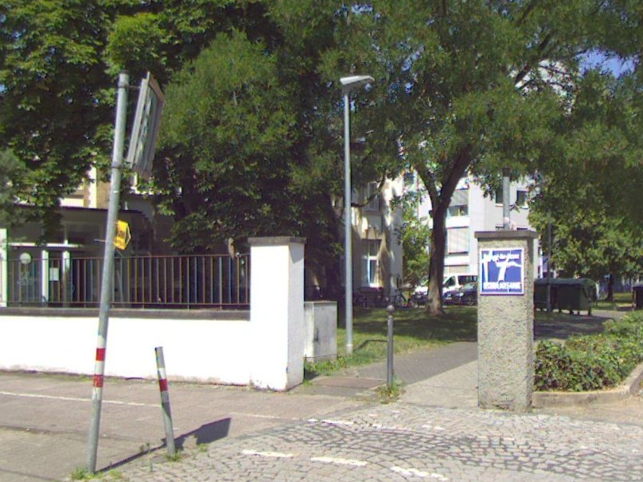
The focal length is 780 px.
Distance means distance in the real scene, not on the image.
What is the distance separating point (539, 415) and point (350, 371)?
3659mm

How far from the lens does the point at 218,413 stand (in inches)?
335

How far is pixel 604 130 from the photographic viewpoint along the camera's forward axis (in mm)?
15428

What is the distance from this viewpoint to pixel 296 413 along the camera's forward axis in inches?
331

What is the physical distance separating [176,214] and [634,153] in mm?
13856

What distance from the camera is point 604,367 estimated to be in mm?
9684

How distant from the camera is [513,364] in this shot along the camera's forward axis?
8771mm

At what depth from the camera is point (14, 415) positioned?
8512 mm

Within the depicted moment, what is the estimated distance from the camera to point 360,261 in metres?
39.2

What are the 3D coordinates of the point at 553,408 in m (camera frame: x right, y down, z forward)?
(2.57, 1.78, 8.61)

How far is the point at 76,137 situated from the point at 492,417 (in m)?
17.2

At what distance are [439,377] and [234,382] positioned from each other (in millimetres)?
2786

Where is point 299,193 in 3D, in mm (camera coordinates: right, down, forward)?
(-520, -1083, 18989)

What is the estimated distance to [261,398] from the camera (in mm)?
9280

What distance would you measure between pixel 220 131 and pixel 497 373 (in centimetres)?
1004

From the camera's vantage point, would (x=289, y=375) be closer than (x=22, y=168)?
Yes

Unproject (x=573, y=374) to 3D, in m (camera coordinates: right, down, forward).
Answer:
(2.96, 1.51, 9.17)

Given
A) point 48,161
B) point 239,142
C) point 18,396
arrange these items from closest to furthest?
point 18,396
point 239,142
point 48,161

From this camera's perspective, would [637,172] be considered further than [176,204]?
No

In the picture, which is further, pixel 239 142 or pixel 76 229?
pixel 76 229

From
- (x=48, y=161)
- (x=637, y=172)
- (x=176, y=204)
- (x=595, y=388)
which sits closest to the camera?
(x=595, y=388)

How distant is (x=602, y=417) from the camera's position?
26.4 feet

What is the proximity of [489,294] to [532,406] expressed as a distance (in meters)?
1.29
